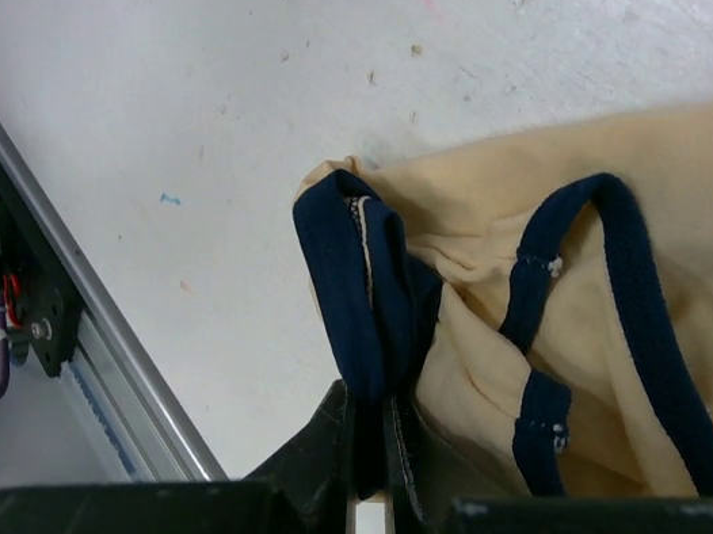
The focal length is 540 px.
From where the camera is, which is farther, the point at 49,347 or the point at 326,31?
the point at 49,347

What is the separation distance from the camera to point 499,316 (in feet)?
0.385

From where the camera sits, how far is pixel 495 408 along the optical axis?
105mm

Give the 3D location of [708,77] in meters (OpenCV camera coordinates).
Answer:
(0.064, -0.035, 0.096)

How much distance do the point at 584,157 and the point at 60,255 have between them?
0.970 feet

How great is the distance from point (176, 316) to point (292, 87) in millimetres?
119

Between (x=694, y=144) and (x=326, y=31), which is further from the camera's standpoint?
(x=326, y=31)

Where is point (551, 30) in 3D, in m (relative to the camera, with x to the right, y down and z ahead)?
(0.041, -0.050, 0.114)

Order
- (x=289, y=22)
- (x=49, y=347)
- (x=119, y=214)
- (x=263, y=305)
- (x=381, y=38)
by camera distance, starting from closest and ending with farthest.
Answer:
(x=381, y=38), (x=289, y=22), (x=263, y=305), (x=119, y=214), (x=49, y=347)

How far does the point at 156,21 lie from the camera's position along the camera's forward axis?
214 millimetres

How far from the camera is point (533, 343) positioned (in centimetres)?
11.0

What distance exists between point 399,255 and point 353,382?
3.2 cm

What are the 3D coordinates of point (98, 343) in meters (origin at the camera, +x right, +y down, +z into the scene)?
(-0.141, 0.042, 0.294)

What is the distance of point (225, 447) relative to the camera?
8.92 inches

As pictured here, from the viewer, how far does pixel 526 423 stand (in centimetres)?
9.8

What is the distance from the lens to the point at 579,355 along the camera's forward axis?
0.104 meters

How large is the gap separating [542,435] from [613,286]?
0.031 m

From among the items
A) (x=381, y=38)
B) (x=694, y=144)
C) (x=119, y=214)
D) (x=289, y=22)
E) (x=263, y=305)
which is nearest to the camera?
(x=694, y=144)

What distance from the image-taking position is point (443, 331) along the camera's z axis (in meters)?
0.122

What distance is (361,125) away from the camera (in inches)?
5.98

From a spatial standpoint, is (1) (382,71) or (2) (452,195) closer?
(2) (452,195)

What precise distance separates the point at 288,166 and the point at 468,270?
7.8cm

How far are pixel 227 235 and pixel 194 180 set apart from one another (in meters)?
0.028
